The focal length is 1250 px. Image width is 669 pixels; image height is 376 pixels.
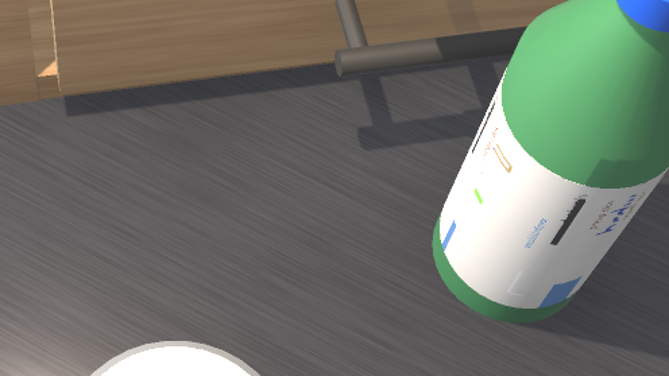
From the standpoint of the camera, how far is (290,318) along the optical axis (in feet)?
1.67

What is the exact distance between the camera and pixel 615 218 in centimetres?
45.0

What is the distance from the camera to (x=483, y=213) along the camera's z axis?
0.47 m

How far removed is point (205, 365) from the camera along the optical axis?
45.8 cm

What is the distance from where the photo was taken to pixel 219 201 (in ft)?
1.75

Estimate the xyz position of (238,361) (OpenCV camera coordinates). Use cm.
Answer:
(-3.6, 6.5, 46.3)

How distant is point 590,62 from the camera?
1.300 ft

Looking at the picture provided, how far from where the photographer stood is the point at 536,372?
20.26 inches

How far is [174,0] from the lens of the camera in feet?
1.59

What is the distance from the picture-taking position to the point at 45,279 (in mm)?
503
